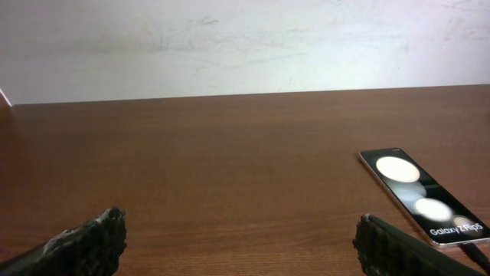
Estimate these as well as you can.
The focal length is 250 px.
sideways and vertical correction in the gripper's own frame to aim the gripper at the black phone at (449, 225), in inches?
right 9.1 in, down 5.4 in
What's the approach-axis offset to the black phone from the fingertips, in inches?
roughly 5.4 in
